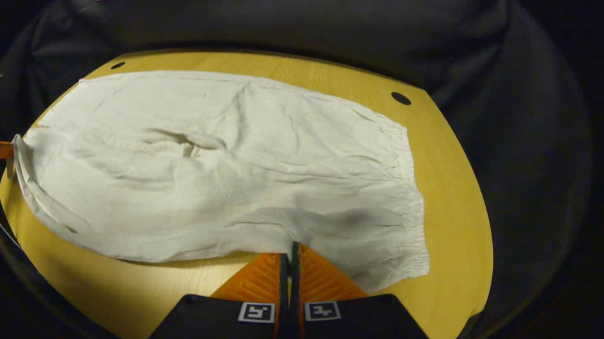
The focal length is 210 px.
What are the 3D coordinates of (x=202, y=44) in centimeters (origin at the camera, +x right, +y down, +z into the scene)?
(-25.3, -36.9, 39.1)

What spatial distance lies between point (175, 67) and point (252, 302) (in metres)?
0.520

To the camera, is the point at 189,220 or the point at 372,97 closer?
the point at 189,220

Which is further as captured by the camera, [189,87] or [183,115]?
[189,87]

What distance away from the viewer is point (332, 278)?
4.04 inches

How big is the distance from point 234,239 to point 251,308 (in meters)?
0.094

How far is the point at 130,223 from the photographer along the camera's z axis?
0.143 metres

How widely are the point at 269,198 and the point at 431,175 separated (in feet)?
0.859

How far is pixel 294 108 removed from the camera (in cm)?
29.8

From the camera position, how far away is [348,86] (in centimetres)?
40.2

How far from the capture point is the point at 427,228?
220 mm

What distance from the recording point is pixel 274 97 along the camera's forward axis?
30.6 cm

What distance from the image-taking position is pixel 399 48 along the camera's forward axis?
0.386 m

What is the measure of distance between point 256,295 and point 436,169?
1.131 feet

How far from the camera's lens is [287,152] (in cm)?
24.0

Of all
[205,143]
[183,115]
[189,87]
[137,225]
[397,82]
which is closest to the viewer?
[137,225]

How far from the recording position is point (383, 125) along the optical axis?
1.043ft

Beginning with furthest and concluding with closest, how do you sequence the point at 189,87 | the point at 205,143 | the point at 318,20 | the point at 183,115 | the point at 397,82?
the point at 397,82, the point at 318,20, the point at 189,87, the point at 183,115, the point at 205,143

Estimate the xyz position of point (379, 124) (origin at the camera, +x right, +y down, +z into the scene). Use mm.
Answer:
(131, -83, 318)

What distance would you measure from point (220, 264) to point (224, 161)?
120 mm

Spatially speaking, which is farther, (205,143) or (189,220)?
(205,143)

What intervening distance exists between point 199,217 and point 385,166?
23.3 centimetres

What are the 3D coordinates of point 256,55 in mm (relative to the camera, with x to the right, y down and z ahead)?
(-105, -313, 419)
